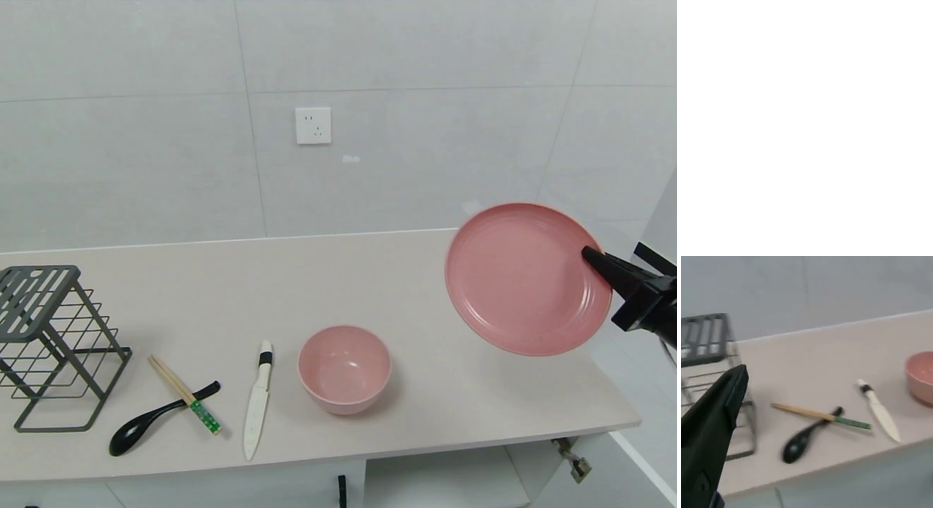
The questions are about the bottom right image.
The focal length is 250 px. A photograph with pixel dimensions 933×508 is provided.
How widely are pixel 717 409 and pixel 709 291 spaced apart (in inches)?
31.23

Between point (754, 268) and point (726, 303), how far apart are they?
0.141 meters

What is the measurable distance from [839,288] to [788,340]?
0.819ft

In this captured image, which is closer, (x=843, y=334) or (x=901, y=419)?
(x=901, y=419)

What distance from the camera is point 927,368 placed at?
0.567 m

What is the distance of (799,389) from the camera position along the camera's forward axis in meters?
0.615

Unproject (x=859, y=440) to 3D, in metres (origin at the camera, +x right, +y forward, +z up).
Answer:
(0.095, 0.452, -0.107)

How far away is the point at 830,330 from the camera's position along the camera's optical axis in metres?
0.916

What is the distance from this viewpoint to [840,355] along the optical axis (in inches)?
29.32

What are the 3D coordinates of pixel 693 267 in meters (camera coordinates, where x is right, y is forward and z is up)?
(-0.322, 0.753, 0.328)

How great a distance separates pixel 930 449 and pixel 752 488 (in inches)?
13.04

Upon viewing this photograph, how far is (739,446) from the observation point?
47.1cm

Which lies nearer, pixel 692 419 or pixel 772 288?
pixel 692 419

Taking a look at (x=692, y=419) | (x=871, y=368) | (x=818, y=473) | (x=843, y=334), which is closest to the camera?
(x=692, y=419)

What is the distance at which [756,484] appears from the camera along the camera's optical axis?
0.402 metres

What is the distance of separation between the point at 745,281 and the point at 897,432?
636 mm

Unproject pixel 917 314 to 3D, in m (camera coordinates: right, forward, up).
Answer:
(0.439, 0.971, 0.266)

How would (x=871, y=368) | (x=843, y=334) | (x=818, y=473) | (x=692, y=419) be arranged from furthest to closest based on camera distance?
(x=843, y=334)
(x=871, y=368)
(x=818, y=473)
(x=692, y=419)

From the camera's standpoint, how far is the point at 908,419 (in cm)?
48.2

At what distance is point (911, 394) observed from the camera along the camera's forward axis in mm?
550

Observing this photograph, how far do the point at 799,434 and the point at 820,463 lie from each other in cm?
6.3

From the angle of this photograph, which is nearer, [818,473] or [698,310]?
[818,473]

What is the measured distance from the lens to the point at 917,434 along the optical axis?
447 mm
